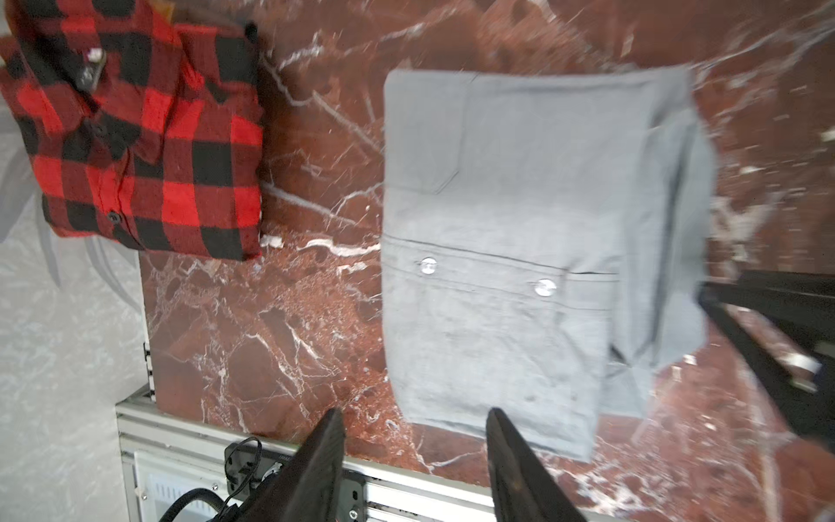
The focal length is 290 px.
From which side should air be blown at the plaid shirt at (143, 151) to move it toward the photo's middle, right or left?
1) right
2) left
2)

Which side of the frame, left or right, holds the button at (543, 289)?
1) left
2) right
2)

